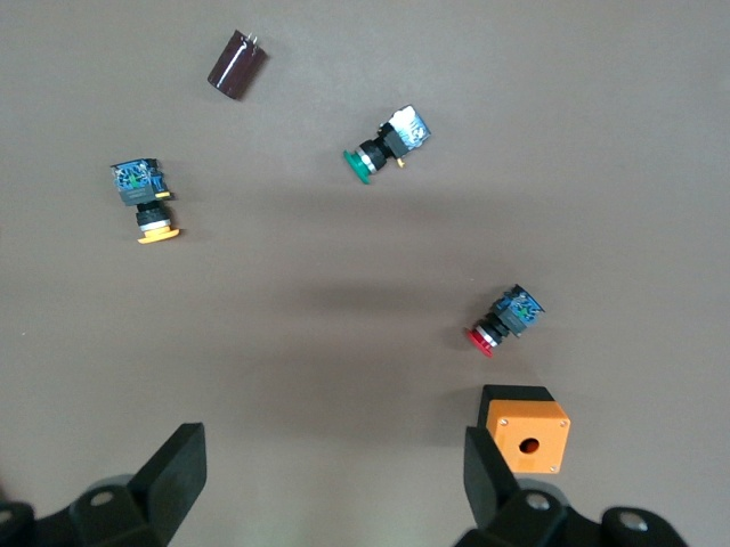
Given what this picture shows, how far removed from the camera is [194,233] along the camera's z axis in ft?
1.499

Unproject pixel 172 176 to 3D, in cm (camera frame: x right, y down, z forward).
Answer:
(-19.5, -9.9, 43.9)

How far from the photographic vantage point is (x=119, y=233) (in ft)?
1.498

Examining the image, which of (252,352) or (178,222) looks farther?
(252,352)

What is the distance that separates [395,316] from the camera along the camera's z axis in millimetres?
487

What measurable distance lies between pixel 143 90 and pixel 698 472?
776 mm

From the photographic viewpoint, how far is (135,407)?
52.2 centimetres

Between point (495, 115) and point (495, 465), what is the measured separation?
0.375 metres

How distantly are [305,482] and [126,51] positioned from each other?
51.5cm

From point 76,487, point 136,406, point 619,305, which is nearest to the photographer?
point 619,305

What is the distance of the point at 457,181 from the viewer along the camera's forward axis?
0.442 meters

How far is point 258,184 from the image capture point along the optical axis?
1.448ft

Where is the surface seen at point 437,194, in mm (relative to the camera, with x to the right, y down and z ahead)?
(70, -82, 445)

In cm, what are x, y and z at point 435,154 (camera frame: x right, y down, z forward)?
(6.6, -11.9, 43.3)

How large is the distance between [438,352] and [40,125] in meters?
0.467

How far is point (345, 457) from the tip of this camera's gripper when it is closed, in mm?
418

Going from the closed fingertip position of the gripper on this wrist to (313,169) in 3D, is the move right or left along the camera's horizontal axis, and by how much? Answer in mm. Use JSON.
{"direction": "left", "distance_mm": 43}

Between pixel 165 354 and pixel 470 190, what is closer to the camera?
pixel 470 190

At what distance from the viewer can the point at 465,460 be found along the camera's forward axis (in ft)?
0.477

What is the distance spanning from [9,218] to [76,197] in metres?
0.076

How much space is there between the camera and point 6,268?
0.467 m

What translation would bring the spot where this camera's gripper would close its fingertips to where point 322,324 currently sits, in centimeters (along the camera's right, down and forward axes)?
(-4.0, -0.6, 32.5)

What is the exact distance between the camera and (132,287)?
47.5cm

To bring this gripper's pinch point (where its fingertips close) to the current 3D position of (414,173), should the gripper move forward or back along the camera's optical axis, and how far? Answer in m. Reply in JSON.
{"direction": "forward", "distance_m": 0.275}

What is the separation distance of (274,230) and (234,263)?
0.057 meters

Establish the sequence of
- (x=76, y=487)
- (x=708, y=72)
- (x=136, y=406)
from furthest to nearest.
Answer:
(x=76, y=487)
(x=136, y=406)
(x=708, y=72)

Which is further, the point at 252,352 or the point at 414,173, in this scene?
the point at 252,352
